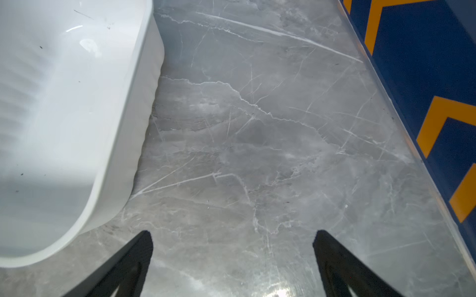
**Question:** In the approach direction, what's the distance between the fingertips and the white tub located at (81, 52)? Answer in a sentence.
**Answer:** The approach depth from the fingertips to the white tub located at (81, 52) is about 17.9 cm.

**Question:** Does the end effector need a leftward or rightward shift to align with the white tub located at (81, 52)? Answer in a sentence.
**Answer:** With the gripper as reference, the white tub located at (81, 52) sits to the left.

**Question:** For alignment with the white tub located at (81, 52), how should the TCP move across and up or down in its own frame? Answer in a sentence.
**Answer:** The alignment correction needed for the white tub located at (81, 52) in the gripper's own frame is 18.9 cm left and 9.0 cm up.

